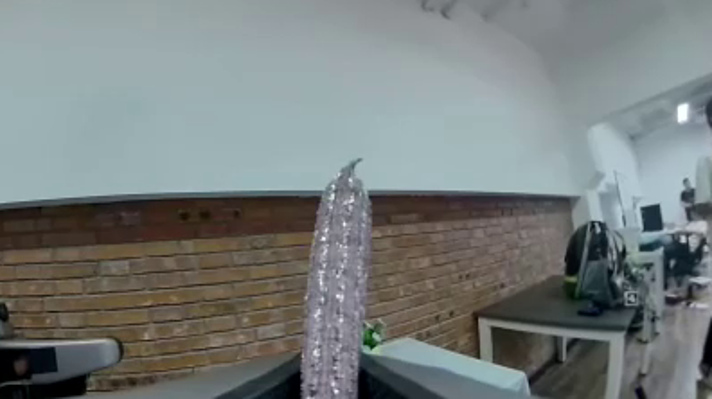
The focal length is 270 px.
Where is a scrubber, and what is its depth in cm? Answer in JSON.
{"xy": [333, 311], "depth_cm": 8.8}
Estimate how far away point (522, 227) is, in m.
1.746
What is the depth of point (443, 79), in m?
1.422
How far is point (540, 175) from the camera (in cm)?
173.0
